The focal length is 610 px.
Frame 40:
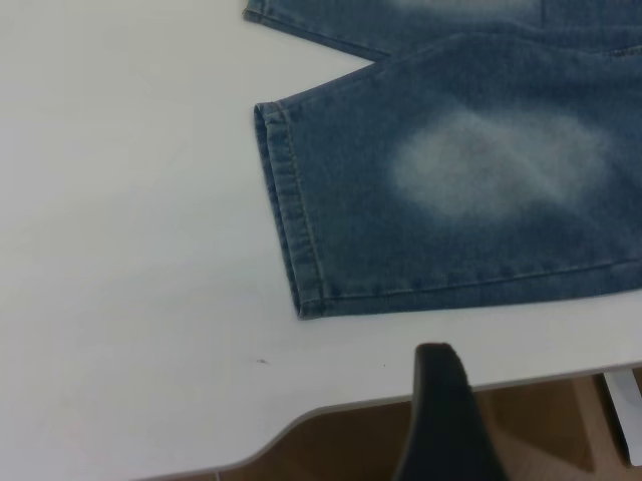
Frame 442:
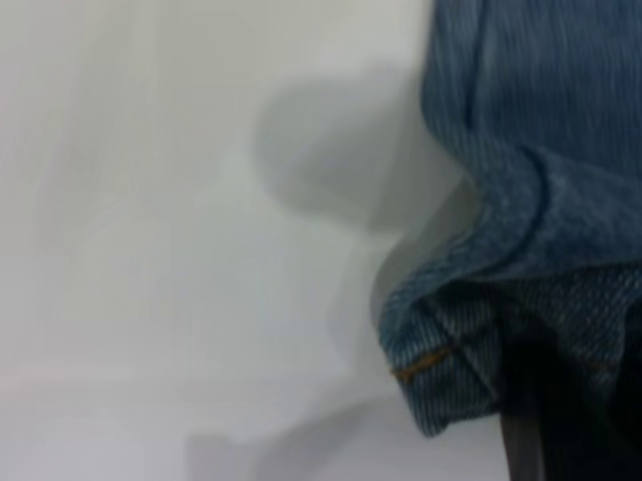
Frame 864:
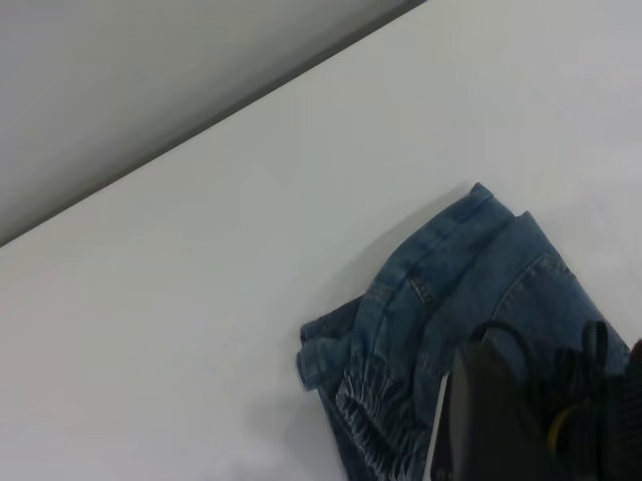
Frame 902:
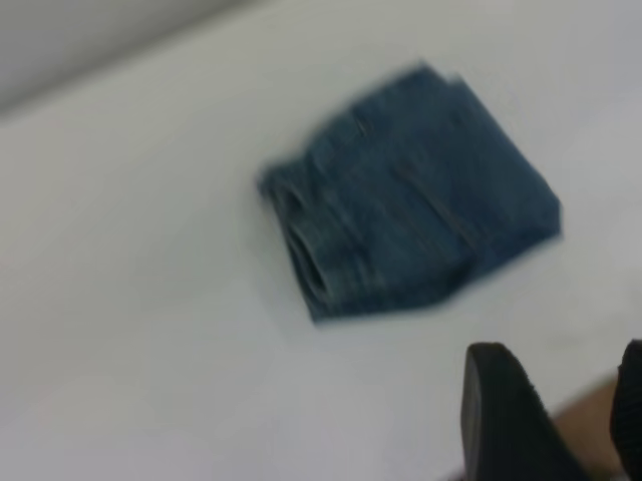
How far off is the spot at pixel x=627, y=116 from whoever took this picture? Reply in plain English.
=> Roughly 0.629 metres from the viewpoint.
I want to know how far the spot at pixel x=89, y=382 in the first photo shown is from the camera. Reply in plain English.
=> 0.428 metres.
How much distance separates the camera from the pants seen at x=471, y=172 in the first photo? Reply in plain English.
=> Somewhere near 0.454 metres.
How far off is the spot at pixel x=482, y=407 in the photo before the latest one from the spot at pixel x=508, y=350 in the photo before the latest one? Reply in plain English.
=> ~0.344 metres
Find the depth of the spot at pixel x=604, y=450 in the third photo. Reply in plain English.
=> Around 0.122 metres.
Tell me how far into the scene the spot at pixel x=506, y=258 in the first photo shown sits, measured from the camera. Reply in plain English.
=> The camera is 0.439 metres from the spot at pixel x=506, y=258 in the first photo shown.
